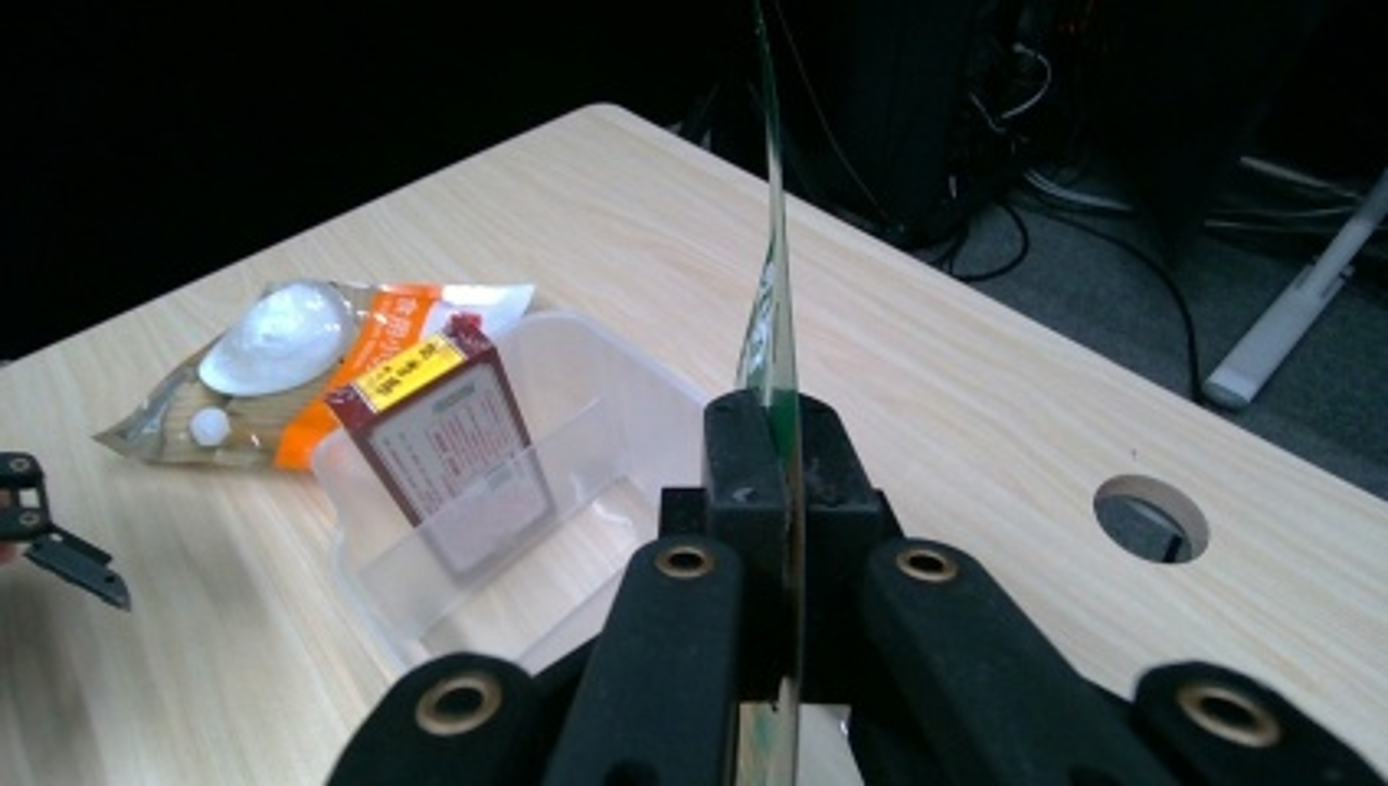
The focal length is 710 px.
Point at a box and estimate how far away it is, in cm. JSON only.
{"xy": [489, 581], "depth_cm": 33.7}
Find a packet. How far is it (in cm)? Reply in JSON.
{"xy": [234, 414], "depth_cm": 38.6}
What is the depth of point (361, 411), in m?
0.244
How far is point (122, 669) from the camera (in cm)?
31.9
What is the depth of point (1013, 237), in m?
1.626
